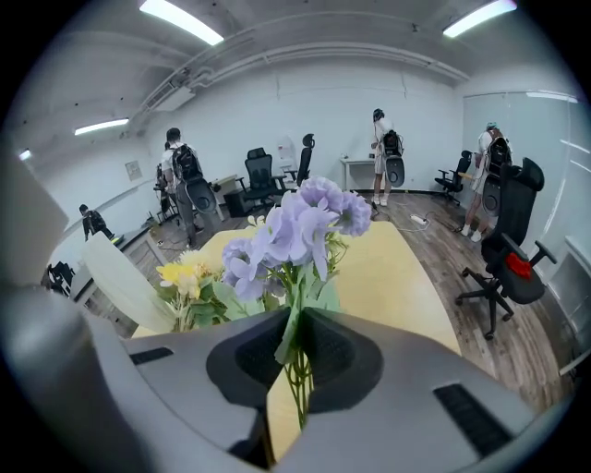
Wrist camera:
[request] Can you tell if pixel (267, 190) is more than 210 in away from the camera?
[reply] No.
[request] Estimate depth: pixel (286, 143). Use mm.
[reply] 2648 mm.
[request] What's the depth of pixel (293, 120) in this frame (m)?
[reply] 2.48 m.
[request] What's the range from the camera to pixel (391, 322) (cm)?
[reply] 19 cm.
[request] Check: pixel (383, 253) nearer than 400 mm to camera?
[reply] Yes.
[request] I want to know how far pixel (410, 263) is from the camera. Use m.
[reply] 0.27 m.
